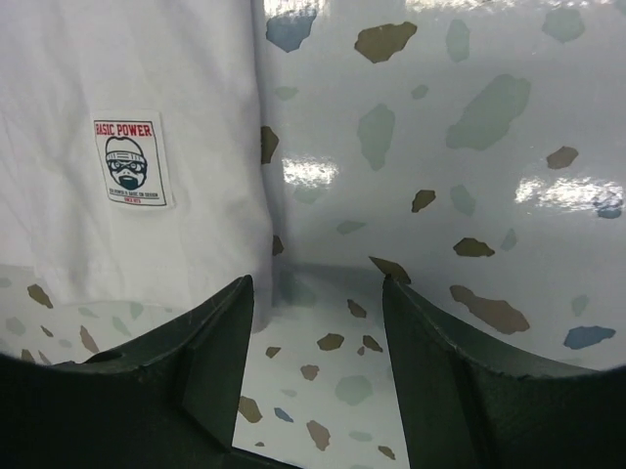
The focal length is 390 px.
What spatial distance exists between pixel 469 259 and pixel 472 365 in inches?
3.02

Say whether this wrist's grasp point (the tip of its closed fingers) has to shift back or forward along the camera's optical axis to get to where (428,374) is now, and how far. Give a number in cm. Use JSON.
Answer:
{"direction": "back", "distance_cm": 6.0}

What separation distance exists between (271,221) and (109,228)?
0.090 meters

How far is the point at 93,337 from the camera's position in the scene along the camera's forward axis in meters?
0.233

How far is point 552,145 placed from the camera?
11.7 cm

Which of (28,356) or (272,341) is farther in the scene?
(28,356)

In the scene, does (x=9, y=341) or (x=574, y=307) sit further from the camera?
(x=9, y=341)

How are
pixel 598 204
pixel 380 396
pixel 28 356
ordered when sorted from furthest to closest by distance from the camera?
pixel 28 356 > pixel 380 396 > pixel 598 204

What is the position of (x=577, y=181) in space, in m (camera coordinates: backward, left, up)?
(-0.118, -0.080, 0.018)

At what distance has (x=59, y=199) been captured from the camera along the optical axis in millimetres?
181

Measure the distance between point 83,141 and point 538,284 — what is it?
0.196 m

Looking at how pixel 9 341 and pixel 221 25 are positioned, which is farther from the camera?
pixel 9 341

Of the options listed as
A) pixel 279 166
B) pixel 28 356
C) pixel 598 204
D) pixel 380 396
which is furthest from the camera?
pixel 28 356

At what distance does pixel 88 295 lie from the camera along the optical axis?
0.197 m

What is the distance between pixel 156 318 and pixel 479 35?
19.5cm

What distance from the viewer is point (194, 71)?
0.139 meters

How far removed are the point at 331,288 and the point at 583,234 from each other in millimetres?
93

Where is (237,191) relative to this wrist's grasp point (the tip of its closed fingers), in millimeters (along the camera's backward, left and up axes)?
(-1, 31, 37)

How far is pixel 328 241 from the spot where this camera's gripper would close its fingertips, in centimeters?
1.9

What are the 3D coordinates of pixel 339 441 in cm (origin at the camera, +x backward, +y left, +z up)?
(-19.8, -1.0, -10.4)

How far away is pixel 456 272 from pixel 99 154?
0.159 m

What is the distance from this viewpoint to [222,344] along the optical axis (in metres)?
0.103

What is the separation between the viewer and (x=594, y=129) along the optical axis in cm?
11.2

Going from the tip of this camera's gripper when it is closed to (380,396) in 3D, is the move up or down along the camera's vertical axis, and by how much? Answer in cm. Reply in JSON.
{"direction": "down", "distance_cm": 5.4}

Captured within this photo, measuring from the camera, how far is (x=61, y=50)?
0.157 m

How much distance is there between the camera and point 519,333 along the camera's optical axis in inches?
5.66

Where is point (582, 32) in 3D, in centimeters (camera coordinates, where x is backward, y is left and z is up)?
(-10.4, -7.2, 5.7)
